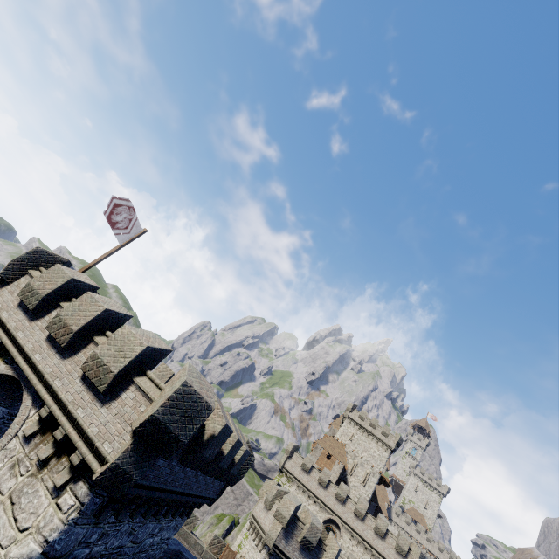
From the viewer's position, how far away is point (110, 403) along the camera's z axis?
27.7 feet

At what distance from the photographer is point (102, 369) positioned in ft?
28.5

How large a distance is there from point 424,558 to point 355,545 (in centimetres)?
872

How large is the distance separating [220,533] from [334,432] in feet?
121

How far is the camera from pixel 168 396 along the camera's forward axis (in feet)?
26.1

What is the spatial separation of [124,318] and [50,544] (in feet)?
21.2

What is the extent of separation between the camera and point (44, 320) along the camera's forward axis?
416 inches

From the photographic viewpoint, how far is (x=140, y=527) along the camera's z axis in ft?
34.0

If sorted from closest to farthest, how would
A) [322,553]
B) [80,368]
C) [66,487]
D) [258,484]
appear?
[66,487], [80,368], [322,553], [258,484]

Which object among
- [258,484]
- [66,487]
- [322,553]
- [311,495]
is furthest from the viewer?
[258,484]

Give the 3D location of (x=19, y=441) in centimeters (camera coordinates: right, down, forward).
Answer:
(-775, 483, 834)

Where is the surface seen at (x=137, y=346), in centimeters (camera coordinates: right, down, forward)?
(-461, 217, 907)

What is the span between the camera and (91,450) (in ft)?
25.5

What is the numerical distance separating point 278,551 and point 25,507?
2423 centimetres

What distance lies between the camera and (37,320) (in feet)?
34.6

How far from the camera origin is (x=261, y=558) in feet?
76.2

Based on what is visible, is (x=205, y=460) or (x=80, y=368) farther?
(x=205, y=460)

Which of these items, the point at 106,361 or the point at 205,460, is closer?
the point at 106,361

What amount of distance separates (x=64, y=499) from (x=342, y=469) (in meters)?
57.7

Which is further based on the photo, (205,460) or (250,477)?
(250,477)

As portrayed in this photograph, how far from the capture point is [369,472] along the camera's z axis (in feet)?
172

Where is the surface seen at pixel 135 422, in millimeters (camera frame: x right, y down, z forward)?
(-4050, 4026, 7879)

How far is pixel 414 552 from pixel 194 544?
32353 mm
